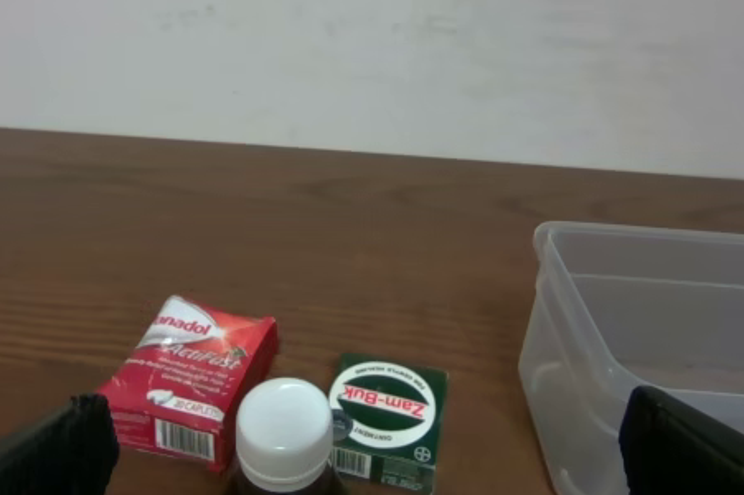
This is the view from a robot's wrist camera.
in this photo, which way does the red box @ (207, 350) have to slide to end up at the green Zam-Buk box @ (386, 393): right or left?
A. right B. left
A.
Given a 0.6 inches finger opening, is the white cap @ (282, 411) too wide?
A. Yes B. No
A.
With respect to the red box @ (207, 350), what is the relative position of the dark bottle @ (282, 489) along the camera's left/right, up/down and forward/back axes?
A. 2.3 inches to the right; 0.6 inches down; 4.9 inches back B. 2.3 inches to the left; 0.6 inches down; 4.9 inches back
A.
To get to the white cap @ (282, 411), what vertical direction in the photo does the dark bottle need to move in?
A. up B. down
A.
